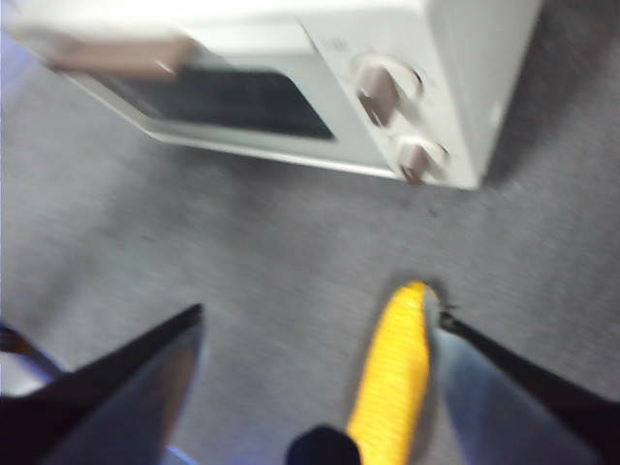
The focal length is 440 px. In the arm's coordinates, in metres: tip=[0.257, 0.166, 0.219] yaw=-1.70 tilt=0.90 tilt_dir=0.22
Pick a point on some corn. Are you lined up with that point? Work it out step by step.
Corn: at (391, 378)
Where the gripper would land if lowered straight down: (425, 388)
Offset right in the picture ≈ -0.019 m
Offset up in the picture ≈ 0.006 m
Picture right, in the arm's axes = (cos(yaw), sin(yaw)) = (cos(-1.70), sin(-1.70)) = (-0.129, -0.992)
Picture up, in the arm's axes = (-sin(yaw), cos(yaw)) = (0.992, -0.129)
Move = offset right × picture right + offset up × picture up = -0.019 × (-0.129, -0.992) + 0.006 × (0.992, -0.129) = (0.008, 0.018) m
Target = tip + move = (0.257, 0.166) + (0.008, 0.018) = (0.265, 0.184) m
Distance to move = √(0.008² + 0.018²) = 0.01970 m
Lined up (within 0.02 m)? 0.01970 < 0.02, so yes
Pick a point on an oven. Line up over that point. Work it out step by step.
Oven: at (290, 57)
Where the gripper would land if lowered straight down: (425, 388)
Offset right in the picture ≈ -0.031 m
Offset up in the picture ≈ 0.154 m
Picture right, in the arm's axes = (cos(yaw), sin(yaw)) = (cos(-1.70), sin(-1.70)) = (-0.129, -0.992)
Picture up, in the arm's axes = (-sin(yaw), cos(yaw)) = (0.992, -0.129)
Move = offset right × picture right + offset up × picture up = -0.031 × (-0.129, -0.992) + 0.154 × (0.992, -0.129) = (0.157, 0.011) m
Target = tip + move = (0.257, 0.166) + (0.157, 0.011) = (0.414, 0.177) m
Distance to move = √(0.157² + 0.011²) = 0.157 m
Lined up already (within 0.02 m)? 0.157 ≥ 0.02, so no
